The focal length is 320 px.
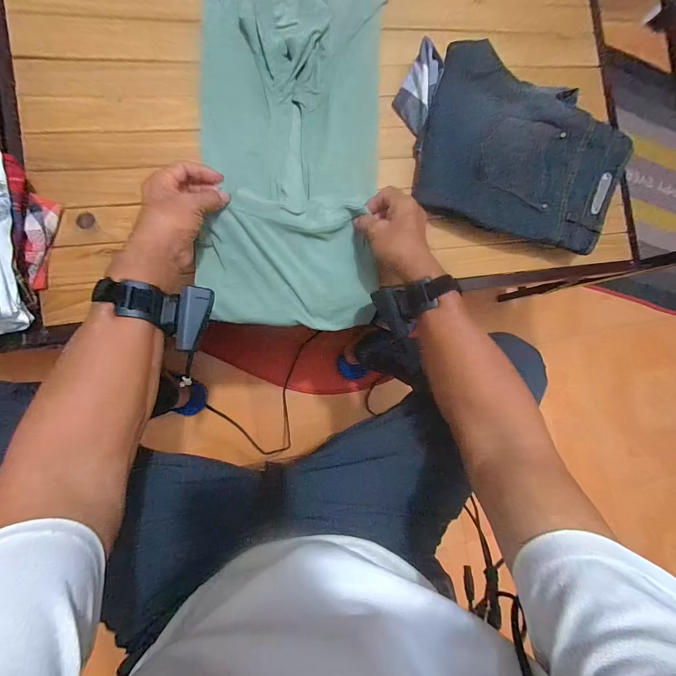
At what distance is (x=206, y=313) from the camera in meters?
0.352

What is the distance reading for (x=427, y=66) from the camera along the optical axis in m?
0.473

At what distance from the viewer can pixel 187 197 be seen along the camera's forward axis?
359 millimetres

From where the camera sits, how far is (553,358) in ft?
3.382

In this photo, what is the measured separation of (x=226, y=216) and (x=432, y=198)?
30.4 centimetres

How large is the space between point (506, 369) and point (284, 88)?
0.482 m

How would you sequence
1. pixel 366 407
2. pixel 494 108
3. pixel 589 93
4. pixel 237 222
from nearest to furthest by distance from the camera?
pixel 237 222, pixel 494 108, pixel 589 93, pixel 366 407

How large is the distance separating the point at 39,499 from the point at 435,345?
1.191 ft

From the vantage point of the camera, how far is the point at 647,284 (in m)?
1.301

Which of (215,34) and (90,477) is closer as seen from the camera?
(90,477)

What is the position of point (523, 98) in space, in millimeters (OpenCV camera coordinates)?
(283, -366, 495)

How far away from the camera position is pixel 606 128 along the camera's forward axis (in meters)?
0.502

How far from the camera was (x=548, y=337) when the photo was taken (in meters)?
1.015

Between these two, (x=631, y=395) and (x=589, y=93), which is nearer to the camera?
(x=589, y=93)

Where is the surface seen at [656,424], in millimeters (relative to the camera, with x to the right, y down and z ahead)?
(1010, 274, 1025)

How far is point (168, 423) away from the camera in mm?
753

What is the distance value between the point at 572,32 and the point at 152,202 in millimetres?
759

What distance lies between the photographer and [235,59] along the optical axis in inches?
17.63

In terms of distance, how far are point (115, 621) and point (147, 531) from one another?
0.104m

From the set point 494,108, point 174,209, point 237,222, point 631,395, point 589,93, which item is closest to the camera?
point 174,209

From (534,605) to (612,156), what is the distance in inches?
24.50

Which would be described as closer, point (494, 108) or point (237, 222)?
point (237, 222)

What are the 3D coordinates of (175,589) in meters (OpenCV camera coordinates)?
(-0.189, 0.292, 0.373)
